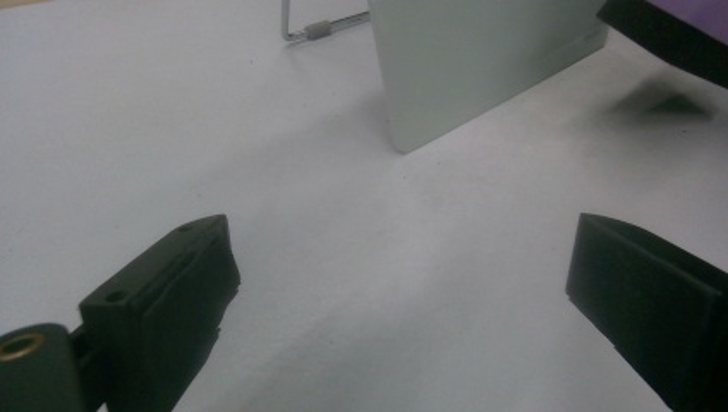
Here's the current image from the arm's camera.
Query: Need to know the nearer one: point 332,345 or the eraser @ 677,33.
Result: point 332,345
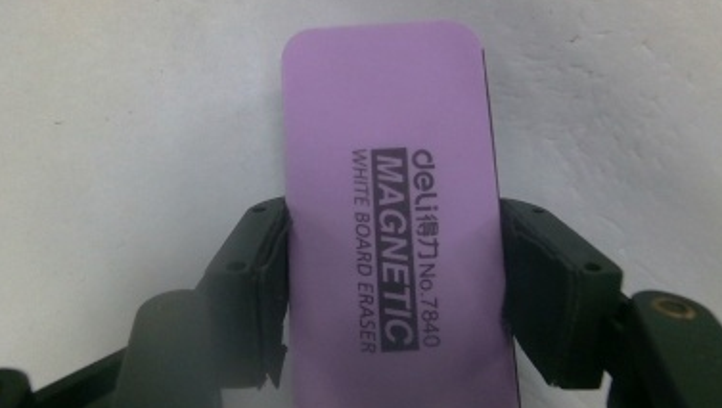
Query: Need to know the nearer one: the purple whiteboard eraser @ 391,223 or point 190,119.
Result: the purple whiteboard eraser @ 391,223
